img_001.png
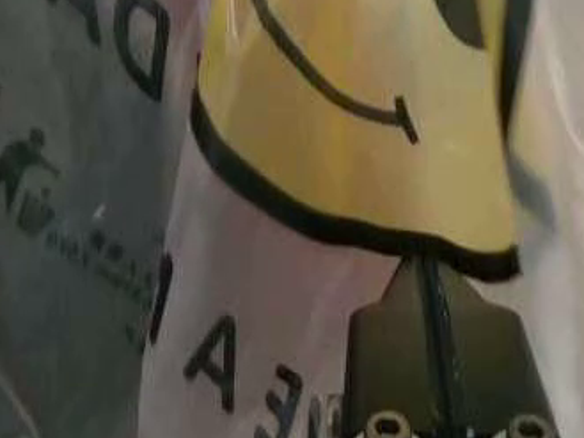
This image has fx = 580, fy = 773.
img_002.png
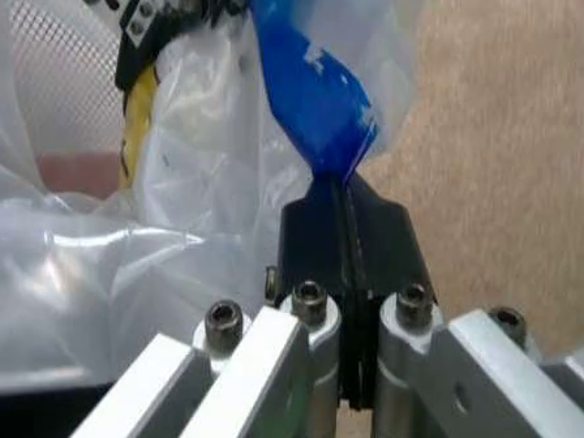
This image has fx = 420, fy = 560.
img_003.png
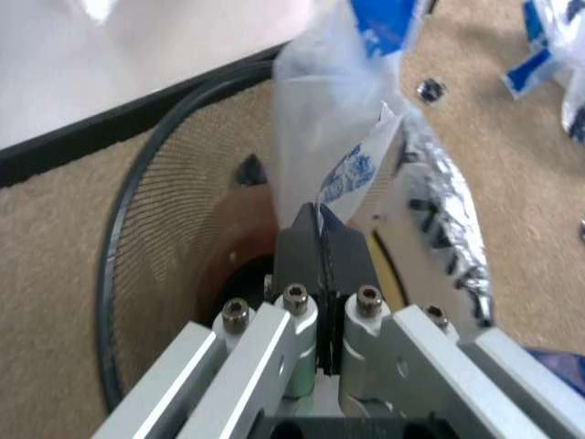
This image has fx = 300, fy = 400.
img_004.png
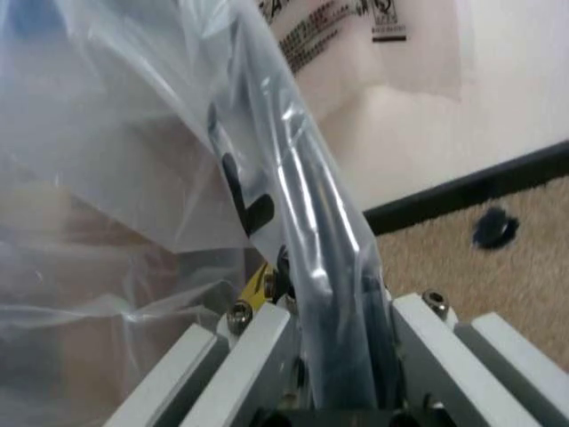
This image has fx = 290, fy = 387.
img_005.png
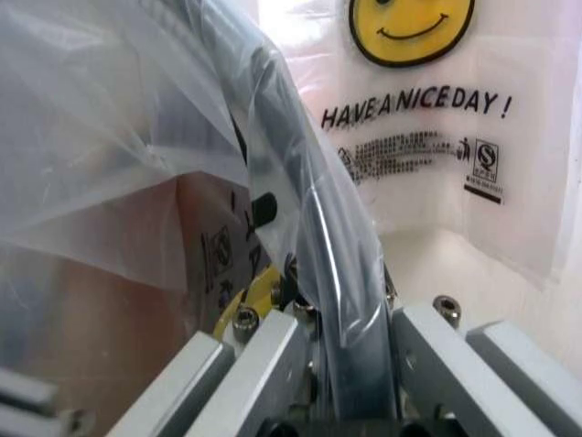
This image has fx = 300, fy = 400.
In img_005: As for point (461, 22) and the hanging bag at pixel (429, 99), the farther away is the hanging bag at pixel (429, 99).
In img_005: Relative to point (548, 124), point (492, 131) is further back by 0.039 m.
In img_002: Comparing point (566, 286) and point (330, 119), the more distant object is point (566, 286).
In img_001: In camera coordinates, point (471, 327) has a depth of 0.116 m.
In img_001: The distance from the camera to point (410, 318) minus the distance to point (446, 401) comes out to 0.024 m.
